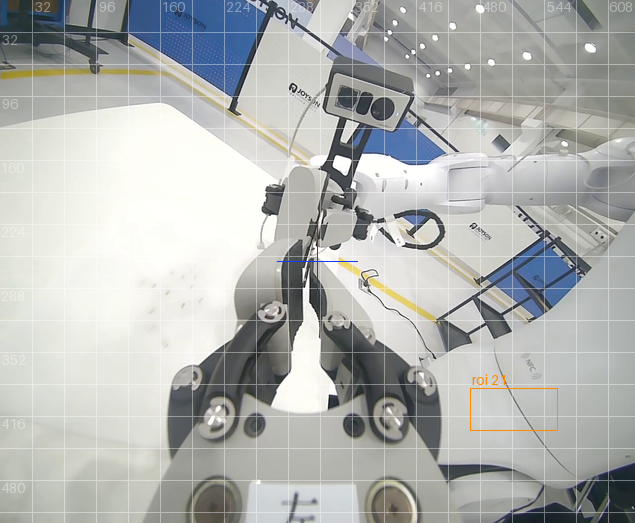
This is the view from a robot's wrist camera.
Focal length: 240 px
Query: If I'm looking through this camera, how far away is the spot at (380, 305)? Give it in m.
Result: 1.95
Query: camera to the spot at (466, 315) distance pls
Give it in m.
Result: 2.56
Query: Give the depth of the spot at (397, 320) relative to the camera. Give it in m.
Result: 1.93
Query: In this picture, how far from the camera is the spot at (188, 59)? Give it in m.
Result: 2.60
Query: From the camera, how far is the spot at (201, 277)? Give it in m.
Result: 0.34
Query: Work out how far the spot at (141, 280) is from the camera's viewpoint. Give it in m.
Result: 0.28
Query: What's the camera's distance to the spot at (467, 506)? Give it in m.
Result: 0.33
